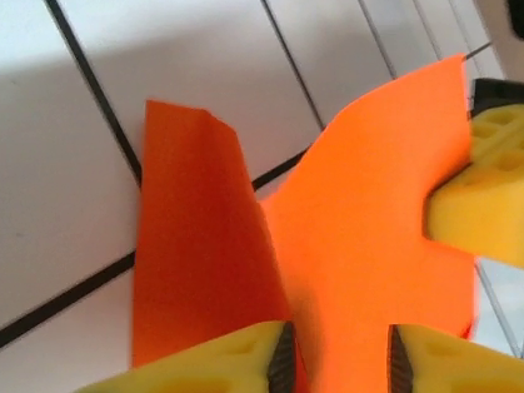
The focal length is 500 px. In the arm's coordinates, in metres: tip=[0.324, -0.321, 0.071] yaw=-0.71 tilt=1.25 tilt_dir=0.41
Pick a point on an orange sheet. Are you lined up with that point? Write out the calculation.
Orange sheet: pixel (415, 134)
Going straight down, the gripper lands at: (147, 378)
Error right in the image ~ 0.024 m
Error up in the image ~ 0.058 m
Image right, in the arm's axes = (cos(yaw), sin(yaw)) = (cos(-0.71), sin(-0.71)) = (0.758, -0.652)
Image up, in the arm's axes = (-sin(yaw), cos(yaw)) = (0.652, 0.758)
Move = error right * image right + error up * image up = 0.024 * (0.758, -0.652) + 0.058 * (0.652, 0.758) = (0.056, 0.028) m
Goal = tip + move = (0.324, -0.321) + (0.056, 0.028) = (0.380, -0.293) m
Distance to move = sqrt(0.056**2 + 0.028**2) = 0.063 m
Lined up (within 0.02 m)? 0.063 >= 0.02, so no
